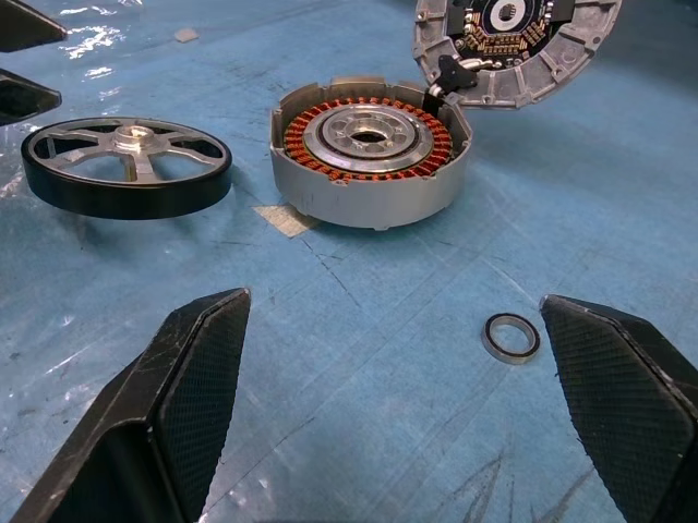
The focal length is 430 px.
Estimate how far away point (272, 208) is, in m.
0.205
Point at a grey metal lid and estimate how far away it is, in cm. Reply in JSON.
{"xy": [525, 48], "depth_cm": 19.7}
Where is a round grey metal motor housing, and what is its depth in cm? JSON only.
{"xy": [366, 204], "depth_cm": 17.4}
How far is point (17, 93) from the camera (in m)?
0.166
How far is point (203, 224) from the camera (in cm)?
19.7
